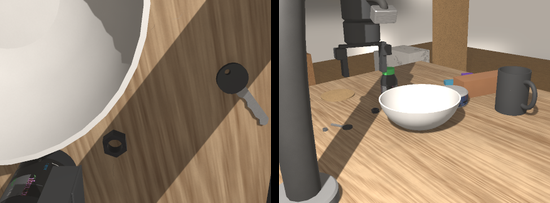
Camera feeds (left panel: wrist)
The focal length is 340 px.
The gap from the gripper tips to the key at (239, 87) is around 12.1 cm.
The distance separating the nut at (113, 149) from the fingertips is 11.8 cm.
